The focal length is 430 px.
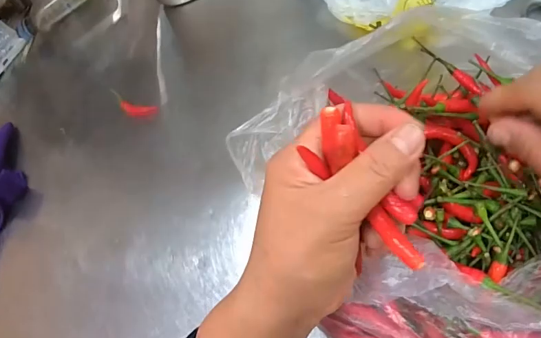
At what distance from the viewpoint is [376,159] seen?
18.2 centimetres

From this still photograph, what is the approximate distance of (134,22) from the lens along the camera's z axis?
61.2 cm

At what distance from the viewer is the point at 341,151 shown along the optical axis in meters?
0.193

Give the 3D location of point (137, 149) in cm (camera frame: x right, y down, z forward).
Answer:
(-14.8, -2.1, 45.3)

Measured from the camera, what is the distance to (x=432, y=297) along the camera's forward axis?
0.215m

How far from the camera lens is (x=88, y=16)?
0.681m

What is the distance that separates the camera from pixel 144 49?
21.73 inches

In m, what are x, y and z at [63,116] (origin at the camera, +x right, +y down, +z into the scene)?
(-0.289, -0.069, 0.534)

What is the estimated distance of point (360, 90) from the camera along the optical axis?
332 mm

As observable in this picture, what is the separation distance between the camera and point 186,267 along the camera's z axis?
0.365 meters

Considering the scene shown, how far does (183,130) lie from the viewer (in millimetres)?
443

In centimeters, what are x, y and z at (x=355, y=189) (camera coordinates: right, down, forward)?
(3.7, 0.9, 18.2)
